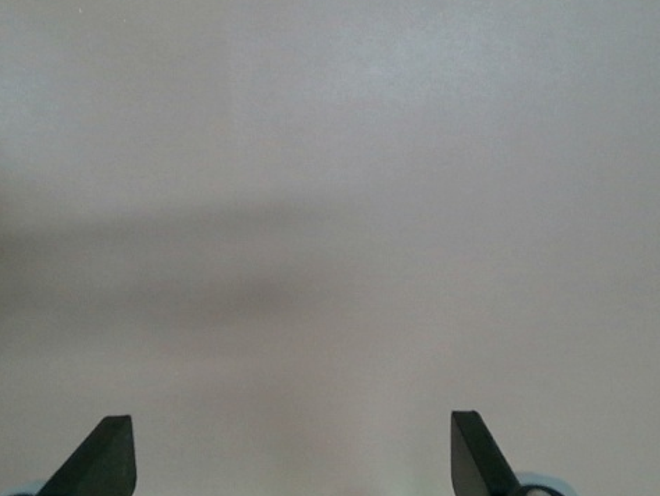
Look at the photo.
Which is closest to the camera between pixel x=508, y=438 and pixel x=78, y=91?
pixel x=78, y=91
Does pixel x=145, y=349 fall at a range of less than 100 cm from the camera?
Yep
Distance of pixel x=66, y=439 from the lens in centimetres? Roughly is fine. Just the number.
72
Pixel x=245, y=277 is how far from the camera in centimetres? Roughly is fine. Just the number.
66
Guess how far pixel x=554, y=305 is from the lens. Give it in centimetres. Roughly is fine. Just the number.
67
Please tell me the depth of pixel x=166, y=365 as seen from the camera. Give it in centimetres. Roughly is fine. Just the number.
69
